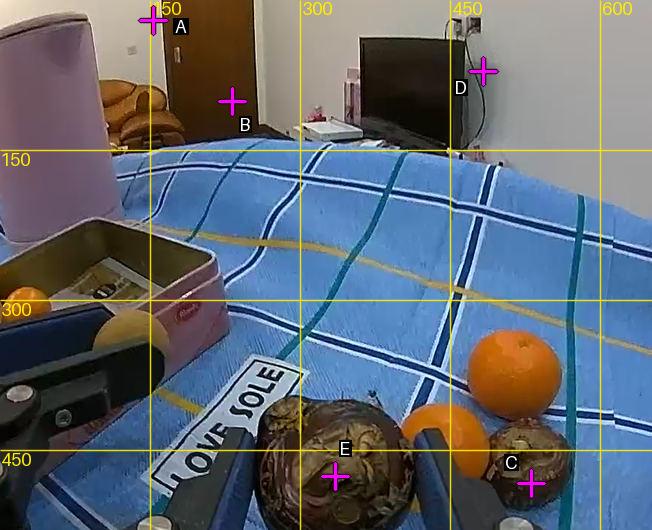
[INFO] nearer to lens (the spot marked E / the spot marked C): The spot marked E
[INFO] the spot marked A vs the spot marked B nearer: The spot marked A
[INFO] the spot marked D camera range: 1.6 metres
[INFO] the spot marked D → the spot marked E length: 1.8 metres
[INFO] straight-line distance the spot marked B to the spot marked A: 1.1 metres
